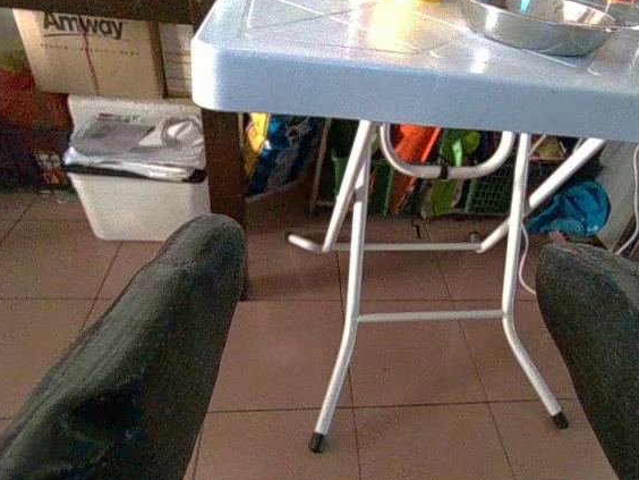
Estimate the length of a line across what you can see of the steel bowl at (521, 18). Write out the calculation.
Physical size: about 12.9 cm
Edge pixels: (461, 5), (607, 38)
Size in pixels = sqrt((607 - 461)^2 + (38 - 5)^2) = 150 px
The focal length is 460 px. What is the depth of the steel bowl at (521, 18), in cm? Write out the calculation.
Depth = focal length * physical size / size in pixels = 460 * 12.9 / 150 = 39.6 cm
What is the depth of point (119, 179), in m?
1.053
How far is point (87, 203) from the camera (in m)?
1.106
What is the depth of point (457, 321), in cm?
109.9
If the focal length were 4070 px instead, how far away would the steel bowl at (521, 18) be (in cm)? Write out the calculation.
Depth = focal length * physical size / size in pixels = 4070 * 12.9 / 150 = 350.0 cm
